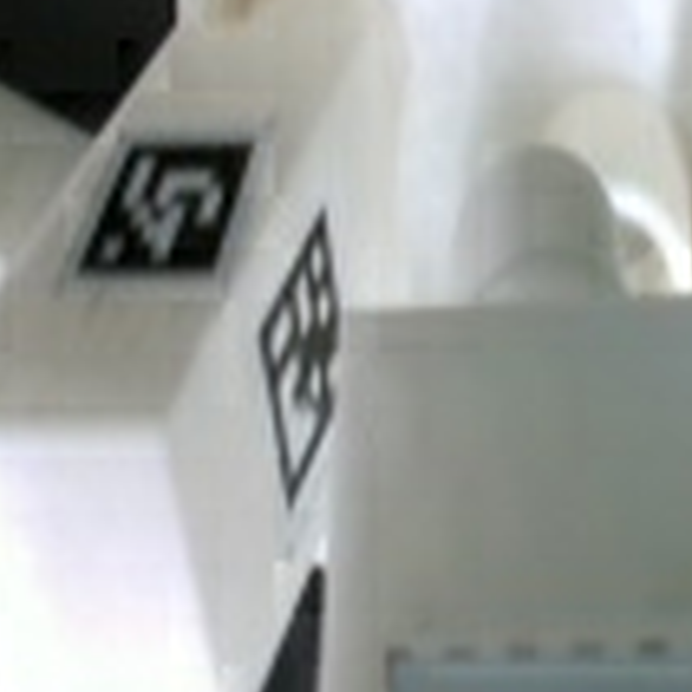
From the viewpoint of this photo, the point at (48,153) is 9 inches away.
A string stretched from the point at (140,492) to the point at (48,153) would measure 4 inches.
Straight-line distance, the point at (173,688) to the point at (186,362): 1 inch.
The estimated depth of the point at (186,362) from the camera is 5 inches.
